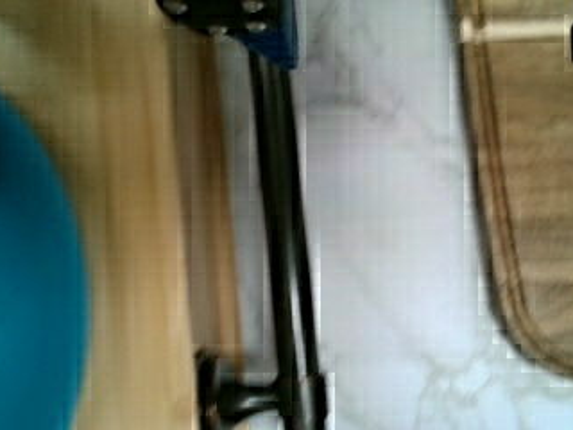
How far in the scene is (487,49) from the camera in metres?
0.347

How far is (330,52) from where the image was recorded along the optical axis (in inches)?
14.58

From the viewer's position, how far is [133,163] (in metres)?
0.237

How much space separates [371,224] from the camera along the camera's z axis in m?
0.356

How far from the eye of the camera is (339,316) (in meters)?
0.352

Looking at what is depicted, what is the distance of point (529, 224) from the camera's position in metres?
0.333

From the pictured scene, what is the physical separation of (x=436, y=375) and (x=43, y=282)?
23.5cm

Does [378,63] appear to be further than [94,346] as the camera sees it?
Yes

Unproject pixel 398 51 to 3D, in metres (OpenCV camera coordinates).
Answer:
(0.075, -0.110, 0.366)

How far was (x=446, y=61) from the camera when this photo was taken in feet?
1.185

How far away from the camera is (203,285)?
0.981ft

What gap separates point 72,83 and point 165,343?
0.385 feet

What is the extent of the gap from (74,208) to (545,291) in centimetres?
26.6

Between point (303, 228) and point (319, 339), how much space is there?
10.8 centimetres

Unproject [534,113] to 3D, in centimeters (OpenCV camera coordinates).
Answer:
(15.7, -6.4, 34.0)

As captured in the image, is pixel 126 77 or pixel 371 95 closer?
pixel 126 77
